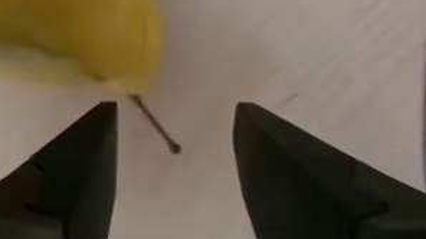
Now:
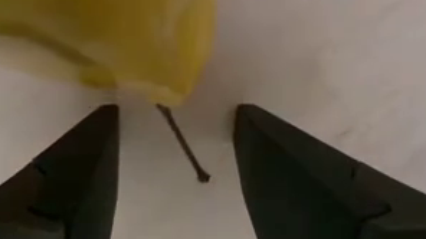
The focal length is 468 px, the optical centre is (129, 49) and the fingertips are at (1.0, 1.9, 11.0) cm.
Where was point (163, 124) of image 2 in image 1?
[135, 109]
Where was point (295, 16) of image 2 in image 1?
[233, 5]
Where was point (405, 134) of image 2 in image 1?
[341, 94]
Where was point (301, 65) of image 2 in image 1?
[246, 45]
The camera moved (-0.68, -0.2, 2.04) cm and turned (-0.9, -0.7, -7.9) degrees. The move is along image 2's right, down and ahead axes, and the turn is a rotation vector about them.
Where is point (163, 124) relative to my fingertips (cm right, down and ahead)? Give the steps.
In image 1: (135, 109)
Lens distortion: small
Without the rotation = (135, 109) rotated by (0.9, 0.7, 7.9) degrees = (133, 102)
Parallax in x = 133 - 163 = -30 px
Pixels from centre = 133 - 129 = 4 px
Depth = (focal length * move right - pixels from centre * move ahead) / parallax = (468 * (-0.68) - 4 * 2.04) / (-30) = (-318.24 - 8.16) / (-30) = -326.4 / (-30) = 10.9 cm
Right of the camera = (x - centre x) * depth / focal length = (163 - 129) * 10.9 / 468 = 0.8 cm
Down from the camera = (y - centre y) * depth / focal length = (124 - 49) * 10.9 / 468 = 1.7 cm
From the fingertips = (right, down, depth) - fingertips = (0.8, 1.7, 10.9) - (1.0, 1.9, 11.0) = (-0.2, -0.2, -0.1) cm
Between the fingers? yes
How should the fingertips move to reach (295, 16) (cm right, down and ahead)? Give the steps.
In image 1: (233, 5)
Lens distortion: small
Without the rotation = (233, 5) rotated by (0.9, 0.7, 7.9) degrees = (245, 13)
Parallax in x = 245 - 295 = -50 px
Pixels from centre = 245 - 129 = 116 px
Depth = (focal length * move right - pixels from centre * move ahead) / parallax = (468 * (-0.68) - 116 * 2.04) / (-50) = (-318.24 - 236.64) / (-50) = -554.88 / (-50) = 11.1 cm
Right of the camera = (x - centre x) * depth / focal length = (295 - 129) * 11.1 / 468 = 3.9 cm
Down from the camera = (y - centre y) * depth / focal length = (16 - 49) * 11.1 / 468 = -0.8 cm
From the fingertips = (right, down, depth) - fingertips = (3.9, -0.8, 11.1) - (1.0, 1.9, 11.0) = (2.9, -2.7, 0.1) cm
Between the fingers? no
